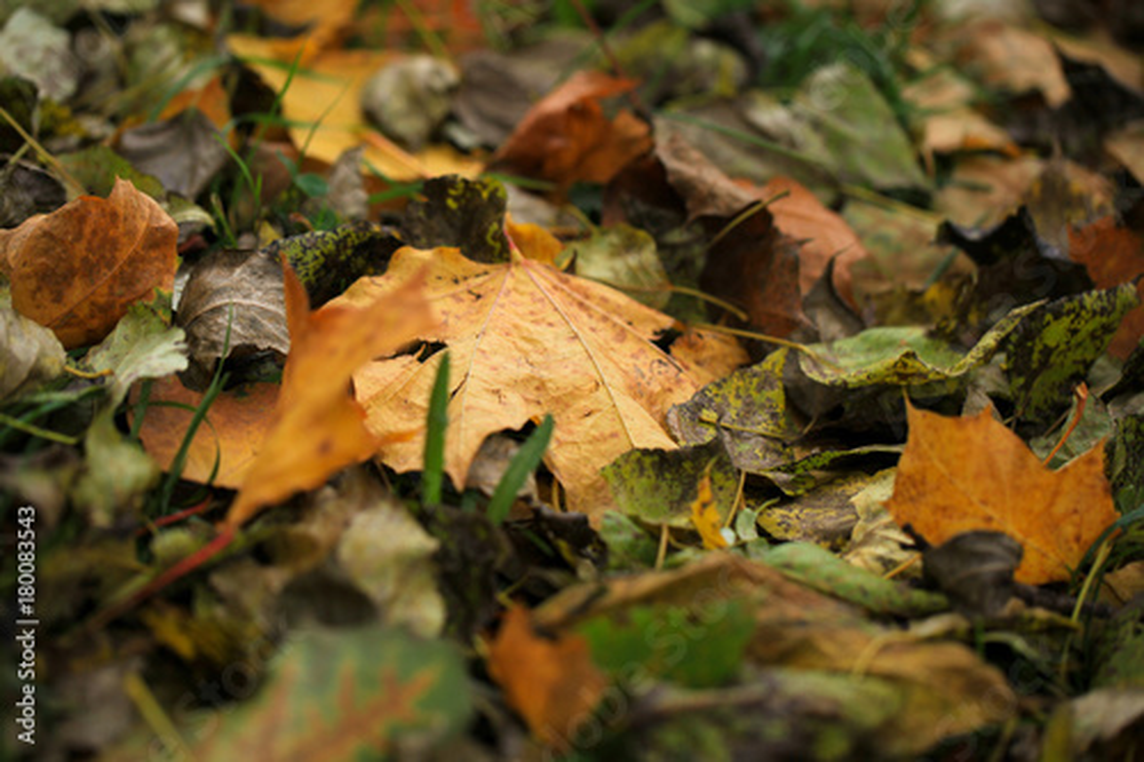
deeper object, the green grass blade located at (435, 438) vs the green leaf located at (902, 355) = green leaf
